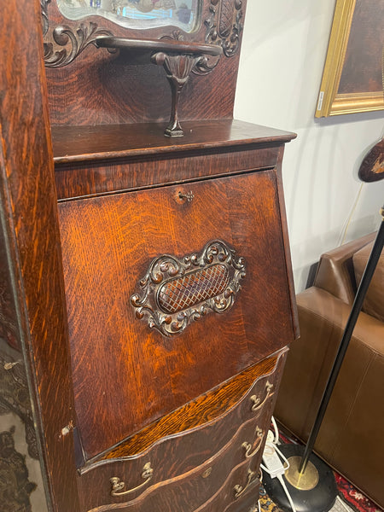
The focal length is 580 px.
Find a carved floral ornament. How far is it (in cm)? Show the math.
Position in the image: (189, 288)
Edges: (136, 314), (243, 260)
Size in the image = √((243 − 136)² + (314 − 260)²) = 120 px
Physical size ≈ 25.0 cm
Depth = focal length × physical size ÷ size in the image = 580 × 25.0 ÷ 120 = 120.8 cm
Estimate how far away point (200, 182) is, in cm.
123.4
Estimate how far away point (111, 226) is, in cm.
109.8
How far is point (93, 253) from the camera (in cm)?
107.7
